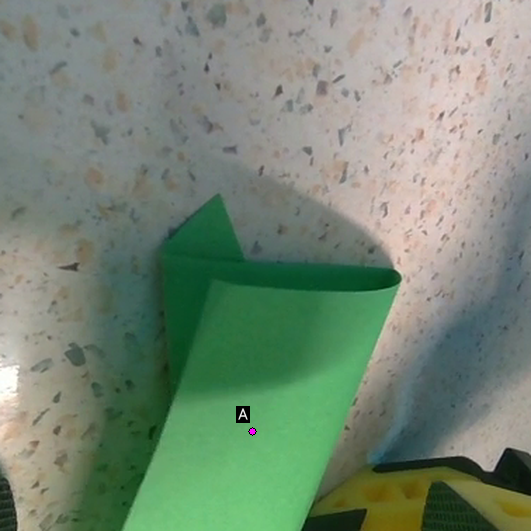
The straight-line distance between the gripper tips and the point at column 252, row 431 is 24 mm.
